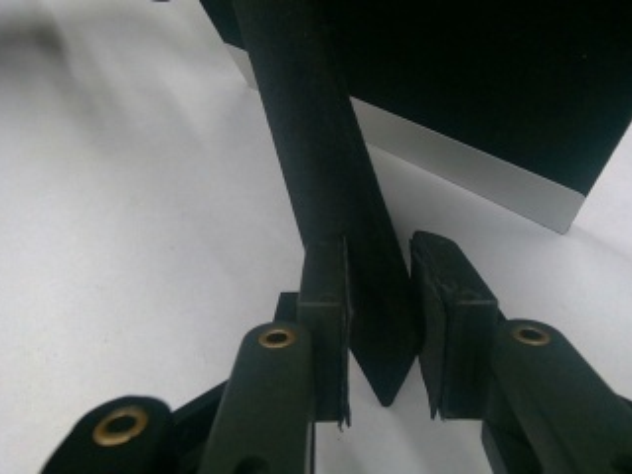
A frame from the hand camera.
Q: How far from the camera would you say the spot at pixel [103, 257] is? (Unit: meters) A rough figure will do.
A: The spot at pixel [103, 257] sits about 0.17 m away.
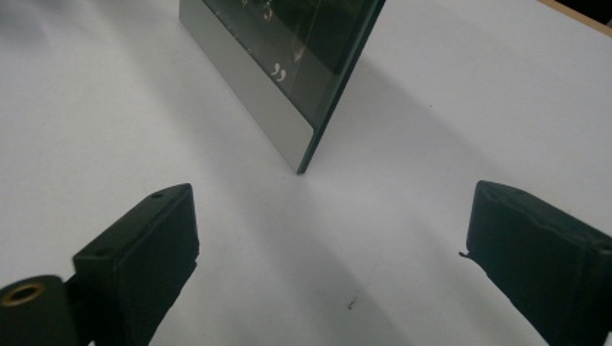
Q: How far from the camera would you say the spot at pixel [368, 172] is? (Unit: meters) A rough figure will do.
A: The spot at pixel [368, 172] sits about 0.16 m away.
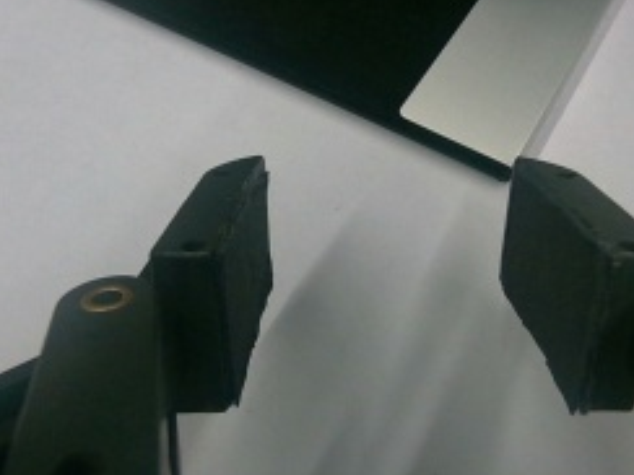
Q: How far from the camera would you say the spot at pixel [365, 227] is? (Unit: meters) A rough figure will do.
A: The spot at pixel [365, 227] sits about 0.12 m away.
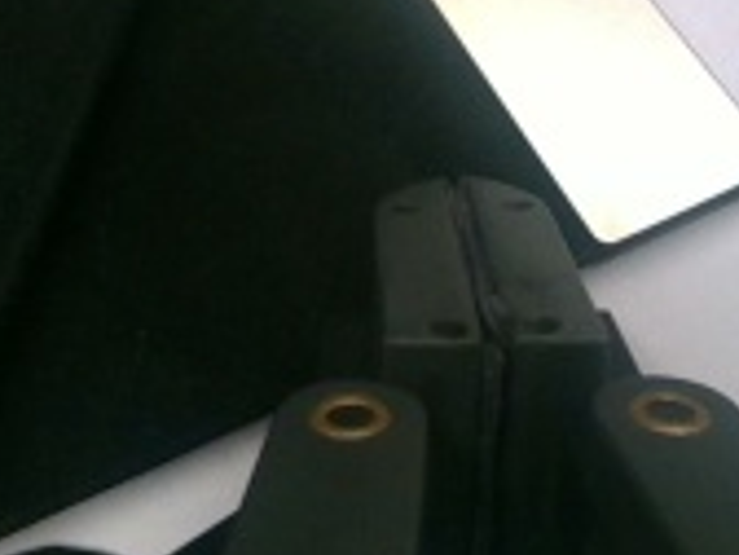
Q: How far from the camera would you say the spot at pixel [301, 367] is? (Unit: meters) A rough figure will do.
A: The spot at pixel [301, 367] sits about 0.09 m away.
